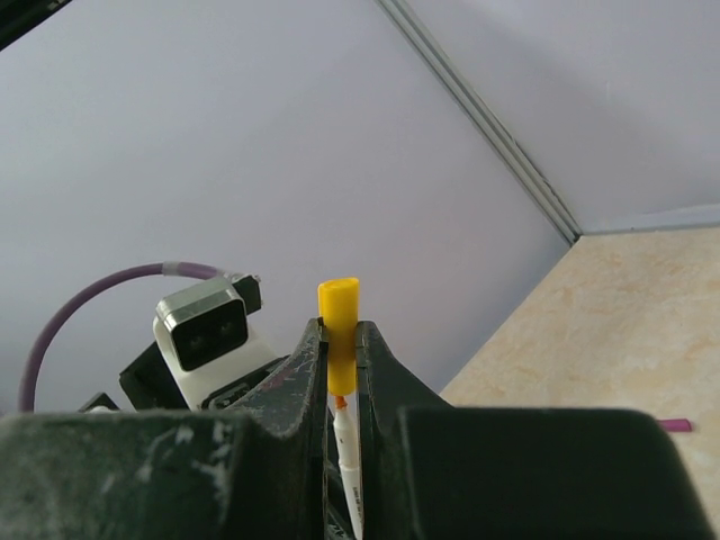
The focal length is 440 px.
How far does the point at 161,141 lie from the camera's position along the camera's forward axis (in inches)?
29.62

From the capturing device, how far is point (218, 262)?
780 millimetres

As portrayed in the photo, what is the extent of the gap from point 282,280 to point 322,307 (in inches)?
26.84

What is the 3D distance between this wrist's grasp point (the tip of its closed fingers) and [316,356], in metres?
0.037

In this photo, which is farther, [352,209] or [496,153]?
[496,153]

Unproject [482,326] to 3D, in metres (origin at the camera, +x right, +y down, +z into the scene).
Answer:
(0.253, 0.110, 0.913)

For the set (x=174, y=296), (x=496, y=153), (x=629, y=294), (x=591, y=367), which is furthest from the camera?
(x=496, y=153)

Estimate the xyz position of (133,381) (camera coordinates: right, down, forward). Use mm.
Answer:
(-151, 72, 292)

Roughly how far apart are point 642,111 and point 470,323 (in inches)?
18.54

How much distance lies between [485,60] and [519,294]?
1.531ft

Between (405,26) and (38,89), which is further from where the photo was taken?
(405,26)

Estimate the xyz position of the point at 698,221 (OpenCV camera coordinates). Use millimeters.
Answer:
(528, -82, 681)

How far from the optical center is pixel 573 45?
650 mm

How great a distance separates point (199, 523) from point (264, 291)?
79.0 centimetres

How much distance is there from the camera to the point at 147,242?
2.465 ft

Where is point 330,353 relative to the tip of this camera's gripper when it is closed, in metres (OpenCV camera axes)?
(-0.006, 0.006, -0.007)

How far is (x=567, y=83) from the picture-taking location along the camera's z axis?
70.6 cm

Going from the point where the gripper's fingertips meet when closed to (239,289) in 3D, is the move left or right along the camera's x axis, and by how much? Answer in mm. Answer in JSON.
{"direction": "left", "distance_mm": 65}

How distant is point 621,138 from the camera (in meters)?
0.706

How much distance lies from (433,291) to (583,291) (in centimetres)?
27.1

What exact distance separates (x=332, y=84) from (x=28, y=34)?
495mm

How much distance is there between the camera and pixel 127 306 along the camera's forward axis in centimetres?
73.9

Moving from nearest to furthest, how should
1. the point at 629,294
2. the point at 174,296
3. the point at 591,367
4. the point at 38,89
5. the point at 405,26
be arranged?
the point at 174,296
the point at 591,367
the point at 629,294
the point at 38,89
the point at 405,26

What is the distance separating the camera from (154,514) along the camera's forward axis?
30 mm

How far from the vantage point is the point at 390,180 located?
85.9 cm

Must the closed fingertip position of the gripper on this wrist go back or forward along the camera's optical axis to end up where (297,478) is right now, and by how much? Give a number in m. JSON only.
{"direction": "back", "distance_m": 0.090}

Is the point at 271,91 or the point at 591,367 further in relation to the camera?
the point at 271,91
